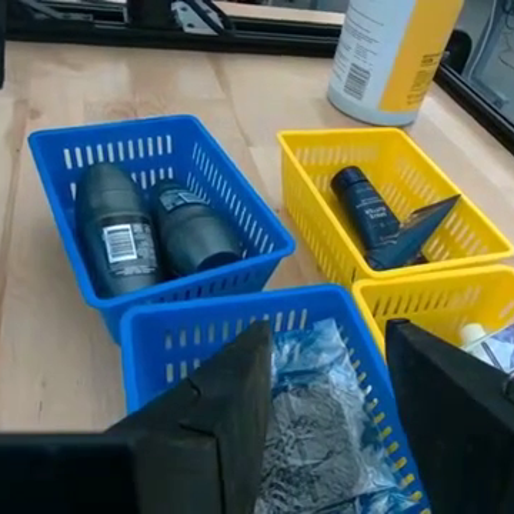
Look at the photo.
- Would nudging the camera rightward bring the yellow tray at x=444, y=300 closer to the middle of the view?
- Yes.
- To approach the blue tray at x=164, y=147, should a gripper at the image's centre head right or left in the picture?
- Left.
